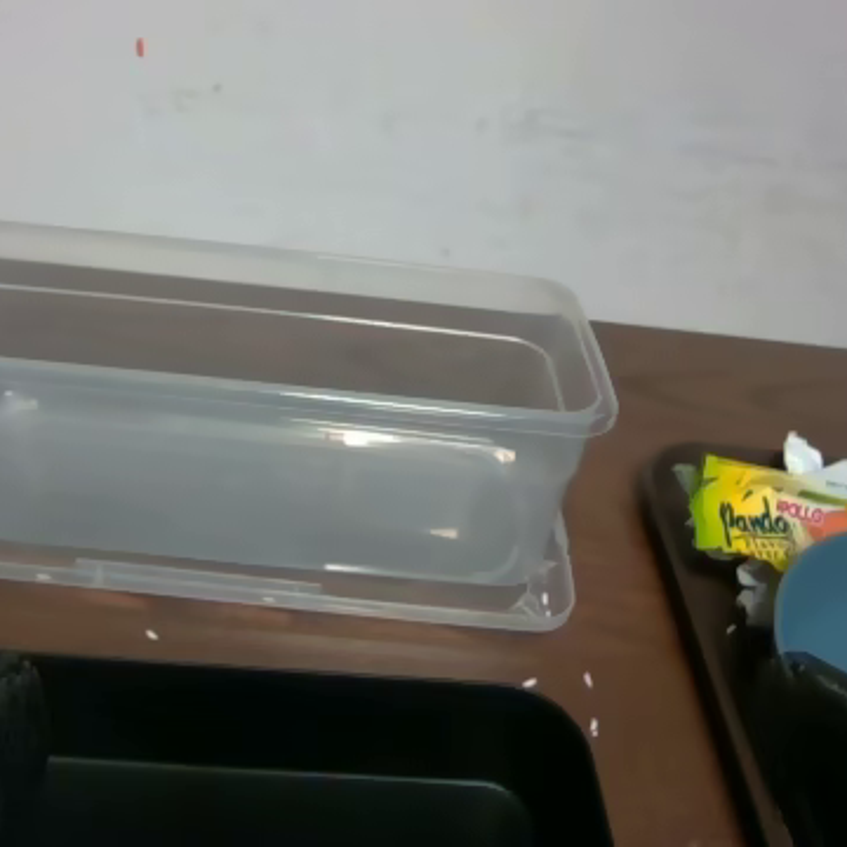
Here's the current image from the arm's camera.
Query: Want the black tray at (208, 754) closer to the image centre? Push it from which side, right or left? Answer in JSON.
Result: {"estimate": "left"}
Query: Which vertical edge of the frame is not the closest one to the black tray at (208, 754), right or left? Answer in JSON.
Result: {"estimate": "right"}
